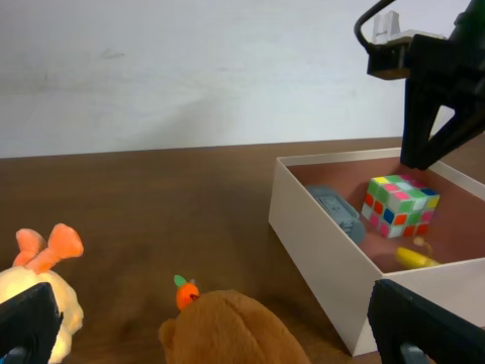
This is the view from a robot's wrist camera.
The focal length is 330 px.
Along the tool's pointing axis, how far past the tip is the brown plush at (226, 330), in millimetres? 61 millimetres
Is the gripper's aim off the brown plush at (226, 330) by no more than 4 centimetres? no
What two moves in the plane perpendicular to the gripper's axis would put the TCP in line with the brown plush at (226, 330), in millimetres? right by 6 millimetres / down by 86 millimetres
